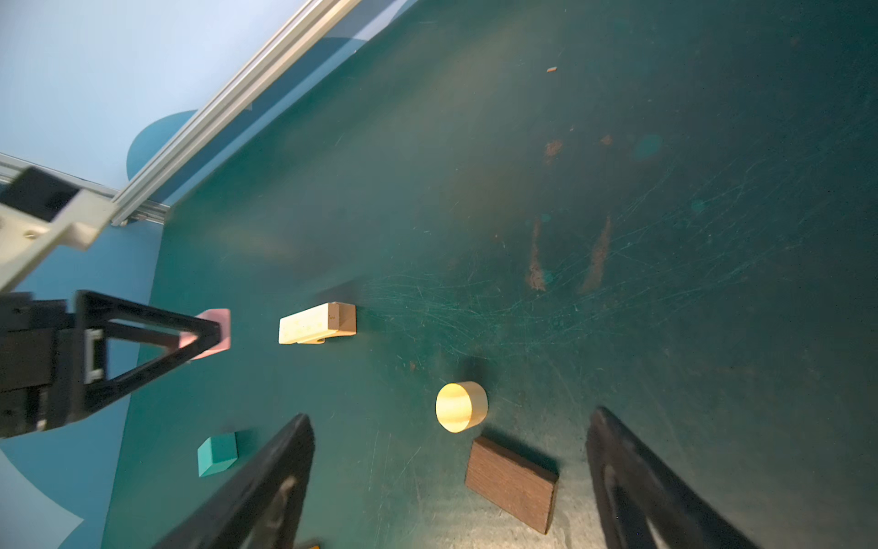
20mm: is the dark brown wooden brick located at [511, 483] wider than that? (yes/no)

yes

